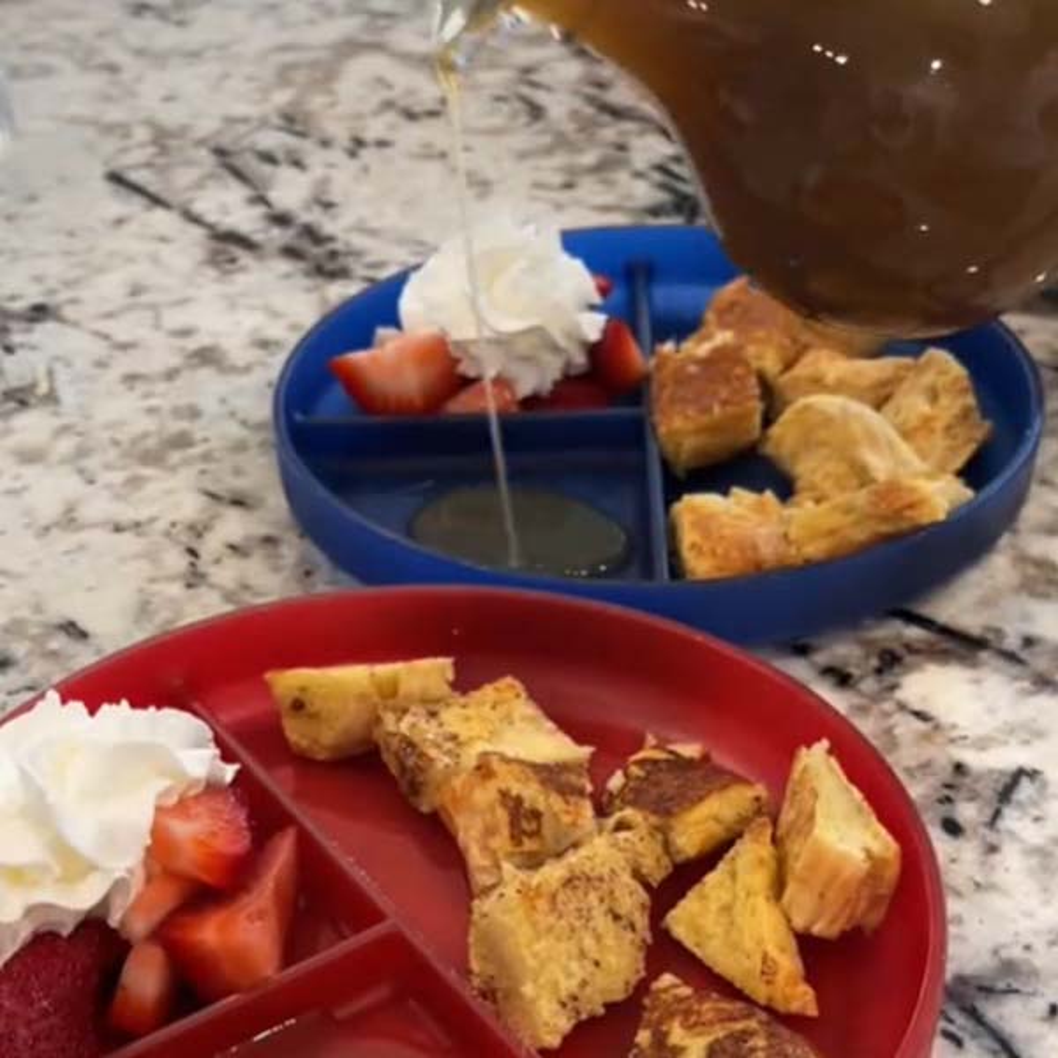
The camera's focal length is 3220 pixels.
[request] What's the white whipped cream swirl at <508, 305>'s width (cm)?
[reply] 5.4 cm
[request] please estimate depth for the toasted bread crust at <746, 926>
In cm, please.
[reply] 68.1 cm
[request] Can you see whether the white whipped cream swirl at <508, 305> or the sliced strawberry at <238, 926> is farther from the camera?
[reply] the white whipped cream swirl
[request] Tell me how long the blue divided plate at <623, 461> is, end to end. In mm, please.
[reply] 202 mm
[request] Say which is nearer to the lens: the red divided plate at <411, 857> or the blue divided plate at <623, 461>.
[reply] the red divided plate
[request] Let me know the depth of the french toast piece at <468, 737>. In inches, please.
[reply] 29.1 in
